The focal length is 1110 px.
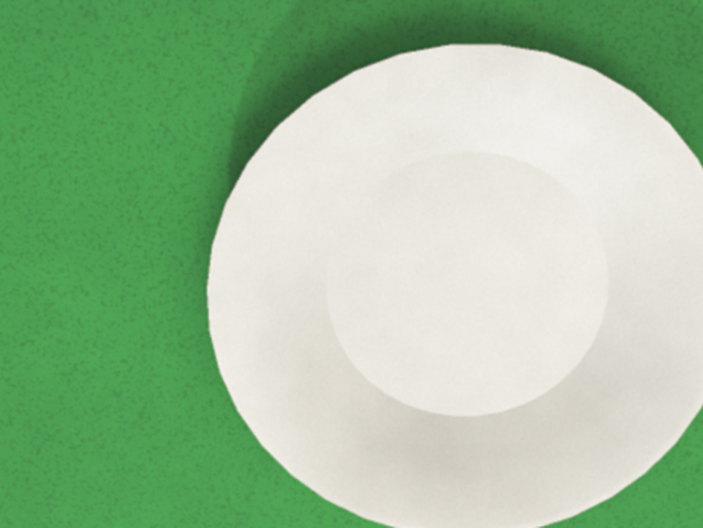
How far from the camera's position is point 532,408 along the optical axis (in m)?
0.36

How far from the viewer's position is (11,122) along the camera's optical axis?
1.125 ft

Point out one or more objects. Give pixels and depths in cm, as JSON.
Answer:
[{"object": "plate", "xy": [471, 290], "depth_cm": 35.1}]

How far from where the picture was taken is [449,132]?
331mm

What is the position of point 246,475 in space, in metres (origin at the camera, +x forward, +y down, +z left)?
(0.381, 0.072, 0.036)

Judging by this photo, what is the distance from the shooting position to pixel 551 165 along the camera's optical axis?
335 millimetres

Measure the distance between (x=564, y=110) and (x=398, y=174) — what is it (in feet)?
0.18

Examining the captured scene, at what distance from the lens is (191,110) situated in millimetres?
339

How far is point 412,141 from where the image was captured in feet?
1.09

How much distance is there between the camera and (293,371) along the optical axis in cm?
35.4

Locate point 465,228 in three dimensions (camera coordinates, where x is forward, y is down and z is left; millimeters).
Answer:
(344, -11, -36)

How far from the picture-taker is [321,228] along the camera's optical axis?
343mm
